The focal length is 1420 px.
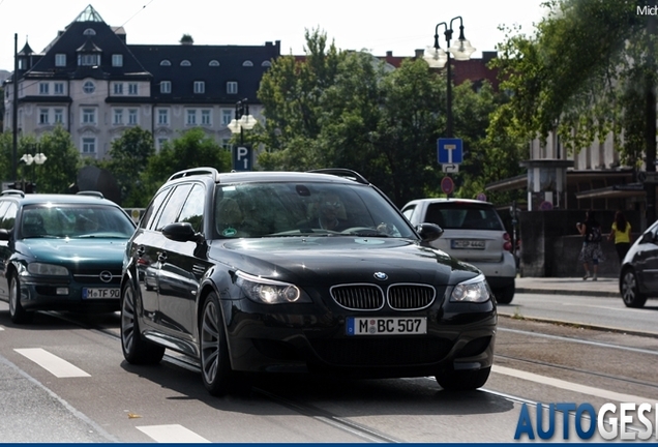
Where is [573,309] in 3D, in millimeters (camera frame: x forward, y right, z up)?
(21844, 3752, -1325)

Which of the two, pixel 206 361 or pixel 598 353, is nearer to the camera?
pixel 206 361

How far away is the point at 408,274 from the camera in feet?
29.7

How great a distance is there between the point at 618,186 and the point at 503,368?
23.1 m

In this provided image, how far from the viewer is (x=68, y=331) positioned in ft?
52.0

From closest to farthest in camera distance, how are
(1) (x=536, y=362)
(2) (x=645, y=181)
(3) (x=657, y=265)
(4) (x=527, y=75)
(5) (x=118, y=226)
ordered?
1. (1) (x=536, y=362)
2. (5) (x=118, y=226)
3. (3) (x=657, y=265)
4. (2) (x=645, y=181)
5. (4) (x=527, y=75)

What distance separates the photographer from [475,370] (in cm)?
944

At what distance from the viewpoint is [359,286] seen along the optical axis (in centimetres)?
892

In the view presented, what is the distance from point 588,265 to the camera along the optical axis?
1517 inches

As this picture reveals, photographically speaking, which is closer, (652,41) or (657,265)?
(657,265)

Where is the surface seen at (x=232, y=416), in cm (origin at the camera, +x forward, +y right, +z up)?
(845, -57, -114)

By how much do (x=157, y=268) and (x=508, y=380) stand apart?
9.36ft

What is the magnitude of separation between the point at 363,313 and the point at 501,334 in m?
6.61

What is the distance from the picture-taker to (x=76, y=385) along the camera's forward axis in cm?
1027

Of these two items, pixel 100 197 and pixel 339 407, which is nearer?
pixel 339 407

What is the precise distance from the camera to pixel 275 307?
8.88m

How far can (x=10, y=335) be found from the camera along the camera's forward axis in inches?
606

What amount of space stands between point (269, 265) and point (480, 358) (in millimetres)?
1525

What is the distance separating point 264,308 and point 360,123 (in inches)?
2755

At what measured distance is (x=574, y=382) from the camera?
10.2 meters

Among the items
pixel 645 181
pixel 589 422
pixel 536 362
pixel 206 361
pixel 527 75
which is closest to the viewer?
pixel 589 422

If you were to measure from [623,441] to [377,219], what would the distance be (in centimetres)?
362

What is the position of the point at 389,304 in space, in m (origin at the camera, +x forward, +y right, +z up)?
(8.92, 0.38, -0.51)
